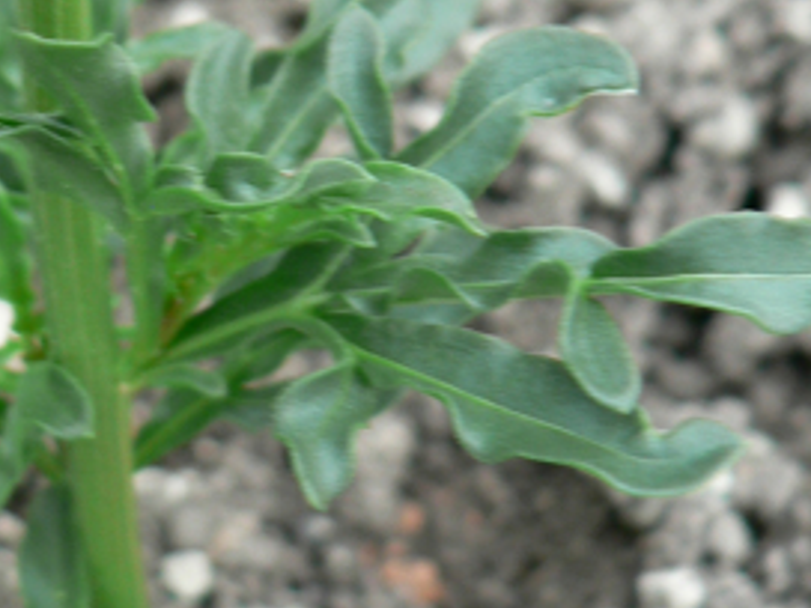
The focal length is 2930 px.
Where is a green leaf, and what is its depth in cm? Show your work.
Pixel: (535, 406)
Edges: (332, 323), (717, 472)
Apparent size = sqrt((717 - 332)^2 + (472 - 323)^2) = 413 px
Real size: about 3.8 cm
Distance from the camera = focal length * real size / apparent size = 2930 * 3.8 / 413 = 27.0 cm
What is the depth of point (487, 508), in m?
0.368
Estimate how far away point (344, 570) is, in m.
0.361
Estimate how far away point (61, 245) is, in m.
0.278
